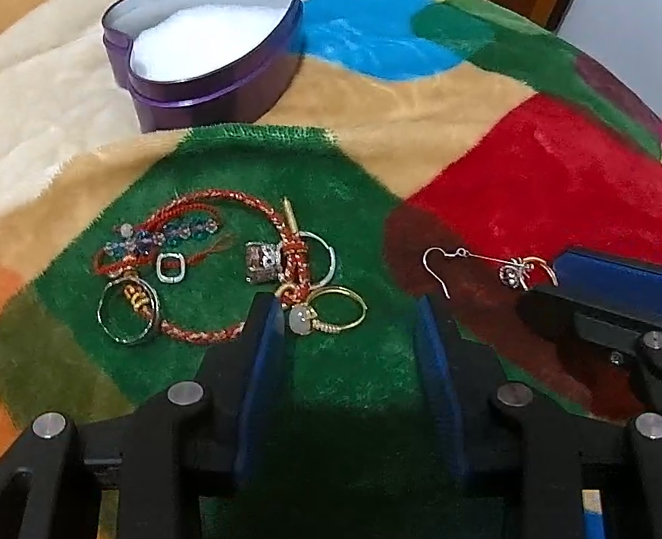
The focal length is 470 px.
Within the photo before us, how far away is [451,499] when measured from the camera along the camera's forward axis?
0.383 ft

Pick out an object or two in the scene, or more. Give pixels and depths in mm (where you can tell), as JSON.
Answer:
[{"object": "purple heart-shaped tin", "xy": [206, 56], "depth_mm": 185}, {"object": "patchwork blanket", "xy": [540, 171], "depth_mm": 177}, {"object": "red braided bracelet", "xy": [227, 266]}]

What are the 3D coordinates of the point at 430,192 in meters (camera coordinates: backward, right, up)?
(-0.171, 0.037, 0.029)

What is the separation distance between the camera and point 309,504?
0.115m

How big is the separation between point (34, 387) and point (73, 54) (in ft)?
0.614

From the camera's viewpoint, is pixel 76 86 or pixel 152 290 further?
pixel 76 86

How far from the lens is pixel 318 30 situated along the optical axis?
227 mm

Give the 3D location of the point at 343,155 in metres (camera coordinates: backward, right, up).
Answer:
(-0.173, 0.005, 0.043)

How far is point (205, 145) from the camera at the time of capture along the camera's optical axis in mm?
169

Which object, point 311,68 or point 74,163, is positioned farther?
point 311,68

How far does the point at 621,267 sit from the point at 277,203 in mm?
123

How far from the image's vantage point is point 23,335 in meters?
0.131

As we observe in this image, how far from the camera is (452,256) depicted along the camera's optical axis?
160 millimetres

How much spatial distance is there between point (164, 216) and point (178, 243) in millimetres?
12

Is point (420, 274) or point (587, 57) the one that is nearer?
point (420, 274)

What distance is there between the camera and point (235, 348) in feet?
0.326

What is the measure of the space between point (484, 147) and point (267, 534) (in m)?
0.161

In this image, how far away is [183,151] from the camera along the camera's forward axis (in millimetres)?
169
